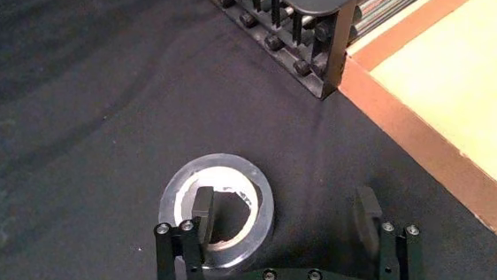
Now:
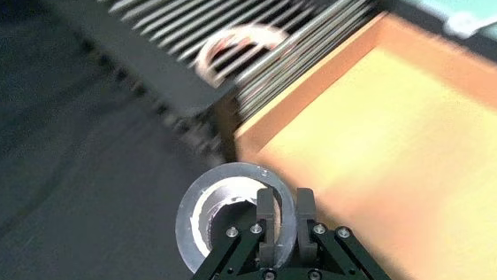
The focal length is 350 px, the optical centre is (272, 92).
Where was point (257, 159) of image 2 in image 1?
[361, 86]
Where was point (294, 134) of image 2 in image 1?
[400, 65]
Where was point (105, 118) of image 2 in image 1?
[189, 27]
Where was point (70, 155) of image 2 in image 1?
[154, 61]
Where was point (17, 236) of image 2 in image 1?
[104, 134]
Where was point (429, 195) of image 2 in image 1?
out of view
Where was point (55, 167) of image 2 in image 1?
[139, 72]
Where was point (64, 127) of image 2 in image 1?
[146, 32]
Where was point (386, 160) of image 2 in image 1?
out of view
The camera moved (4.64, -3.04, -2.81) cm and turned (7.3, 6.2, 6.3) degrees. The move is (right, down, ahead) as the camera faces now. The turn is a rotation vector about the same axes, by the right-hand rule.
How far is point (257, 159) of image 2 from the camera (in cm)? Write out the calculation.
Same point in image 1: (361, 86)
Lens distortion: small
Corrected for the turn = (361, 86) rotated by (-7.3, -6.2, -6.3) degrees = (323, 123)
Parallax in x = 323 - 257 = 66 px
Pixels from centre = 323 - 272 = 51 px
Depth = (focal length * move right - pixels from centre * move ahead) / parallax = (350 * 4.64 - 51 * (-2.81)) / 66 = (1624 - (-143.31)) / 66 = 1767.31 / 66 = 26.8 cm
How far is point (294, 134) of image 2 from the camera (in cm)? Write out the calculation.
Same point in image 1: (400, 65)
Lens distortion: small
Corrected for the turn = (400, 65) rotated by (-7.3, -6.2, -6.3) degrees = (357, 98)
Parallax in x = 357 - 294 = 63 px
Pixels from centre = 357 - 272 = 85 px
Depth = (focal length * move right - pixels from centre * move ahead) / parallax = (350 * 4.64 - 85 * (-2.81)) / 63 = (1624 - (-238.85)) / 63 = 1862.85 / 63 = 29.6 cm
